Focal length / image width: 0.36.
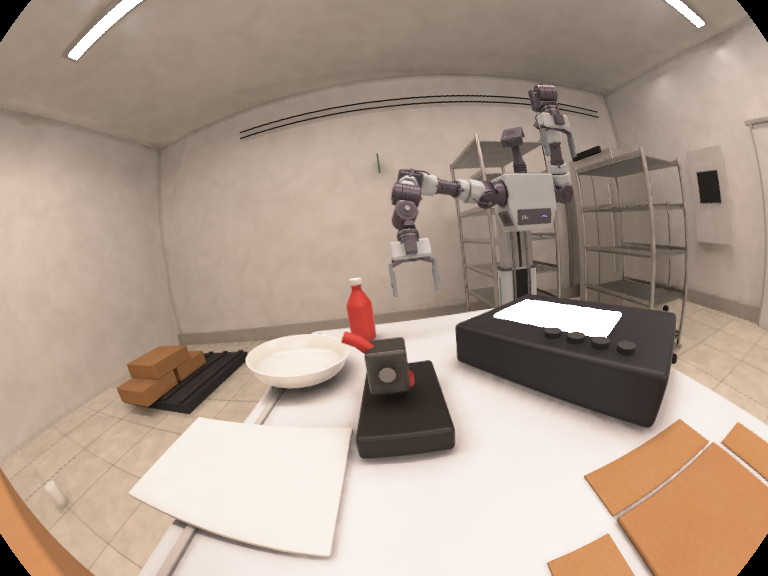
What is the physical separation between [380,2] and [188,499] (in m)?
3.220

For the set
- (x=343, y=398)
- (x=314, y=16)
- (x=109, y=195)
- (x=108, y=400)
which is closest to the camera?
(x=343, y=398)

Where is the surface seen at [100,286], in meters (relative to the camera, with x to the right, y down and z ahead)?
(-3.643, -0.019, 2.178)

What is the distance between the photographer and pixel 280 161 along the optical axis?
3.299 meters

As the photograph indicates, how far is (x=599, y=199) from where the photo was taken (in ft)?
7.917

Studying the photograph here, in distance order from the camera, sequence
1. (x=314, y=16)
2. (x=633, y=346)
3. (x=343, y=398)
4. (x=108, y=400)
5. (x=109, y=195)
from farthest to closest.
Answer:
(x=109, y=195) > (x=108, y=400) > (x=314, y=16) > (x=343, y=398) > (x=633, y=346)

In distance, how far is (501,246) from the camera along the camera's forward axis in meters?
1.296

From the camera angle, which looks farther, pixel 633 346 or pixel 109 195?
pixel 109 195

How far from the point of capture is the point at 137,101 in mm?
1810

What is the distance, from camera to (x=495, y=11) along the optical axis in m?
1.604

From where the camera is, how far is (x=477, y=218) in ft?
11.166

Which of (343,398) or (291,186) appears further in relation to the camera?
(291,186)

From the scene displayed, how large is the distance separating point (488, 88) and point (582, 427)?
432.7 centimetres

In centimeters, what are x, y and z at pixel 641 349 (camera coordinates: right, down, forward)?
(38.0, 9.1, 27.1)

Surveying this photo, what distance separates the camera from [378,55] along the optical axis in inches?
97.89

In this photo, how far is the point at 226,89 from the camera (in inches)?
96.64

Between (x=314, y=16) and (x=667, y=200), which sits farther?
(x=667, y=200)

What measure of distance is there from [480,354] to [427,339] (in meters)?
0.239

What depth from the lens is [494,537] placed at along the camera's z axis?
6.69 inches

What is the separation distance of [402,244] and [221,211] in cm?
374.9

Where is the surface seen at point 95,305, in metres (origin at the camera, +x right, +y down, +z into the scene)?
(-3.616, 0.219, 2.068)

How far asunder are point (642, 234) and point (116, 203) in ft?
22.338

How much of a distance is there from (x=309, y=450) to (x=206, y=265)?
164.71 inches
